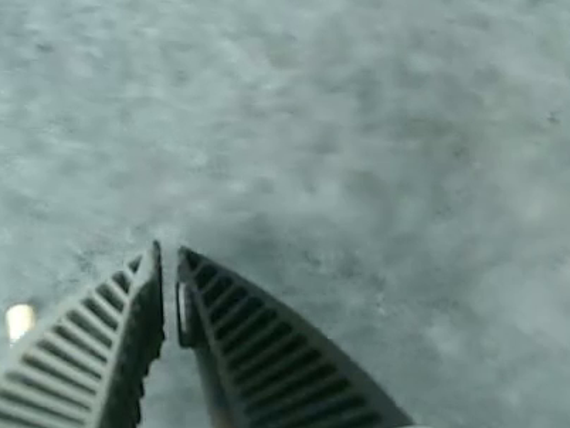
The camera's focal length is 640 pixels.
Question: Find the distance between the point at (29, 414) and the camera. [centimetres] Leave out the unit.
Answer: 8.4

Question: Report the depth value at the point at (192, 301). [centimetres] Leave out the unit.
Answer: 11.7

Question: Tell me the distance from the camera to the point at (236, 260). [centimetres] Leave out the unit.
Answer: 16.5

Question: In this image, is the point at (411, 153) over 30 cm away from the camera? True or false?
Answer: False.

